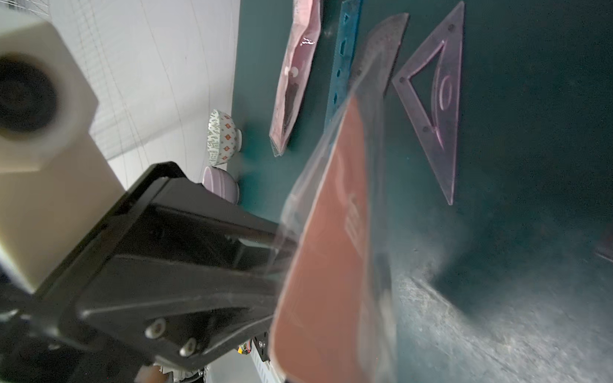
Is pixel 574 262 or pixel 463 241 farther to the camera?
pixel 463 241

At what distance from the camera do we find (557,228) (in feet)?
0.45

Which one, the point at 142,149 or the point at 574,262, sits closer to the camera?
the point at 574,262

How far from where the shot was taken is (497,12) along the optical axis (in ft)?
0.54

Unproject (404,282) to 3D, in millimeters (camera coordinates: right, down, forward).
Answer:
(84, 73, 212)

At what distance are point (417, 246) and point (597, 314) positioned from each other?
0.325 ft

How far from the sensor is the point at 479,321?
165mm

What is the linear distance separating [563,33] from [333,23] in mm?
226

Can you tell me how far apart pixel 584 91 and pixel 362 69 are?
17.2cm

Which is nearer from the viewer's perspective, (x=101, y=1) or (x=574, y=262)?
(x=574, y=262)

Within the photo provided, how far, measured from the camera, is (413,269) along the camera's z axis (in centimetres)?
20.6

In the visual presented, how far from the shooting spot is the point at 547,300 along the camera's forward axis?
0.453ft

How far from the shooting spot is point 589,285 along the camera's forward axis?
125 millimetres

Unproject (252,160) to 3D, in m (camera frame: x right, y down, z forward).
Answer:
(-0.111, -0.059, 0.515)

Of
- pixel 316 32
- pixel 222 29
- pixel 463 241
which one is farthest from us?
pixel 222 29

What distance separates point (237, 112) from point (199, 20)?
0.20 m

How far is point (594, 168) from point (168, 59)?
0.68m

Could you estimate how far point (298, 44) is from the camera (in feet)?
1.08

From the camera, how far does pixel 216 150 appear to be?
54.3 cm

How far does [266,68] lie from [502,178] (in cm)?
41.6

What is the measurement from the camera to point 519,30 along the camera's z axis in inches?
6.09

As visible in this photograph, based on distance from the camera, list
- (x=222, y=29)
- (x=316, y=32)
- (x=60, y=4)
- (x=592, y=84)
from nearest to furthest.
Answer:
(x=592, y=84) < (x=316, y=32) < (x=60, y=4) < (x=222, y=29)

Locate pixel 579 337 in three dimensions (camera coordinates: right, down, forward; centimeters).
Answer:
(14.2, 7.1, 12.7)
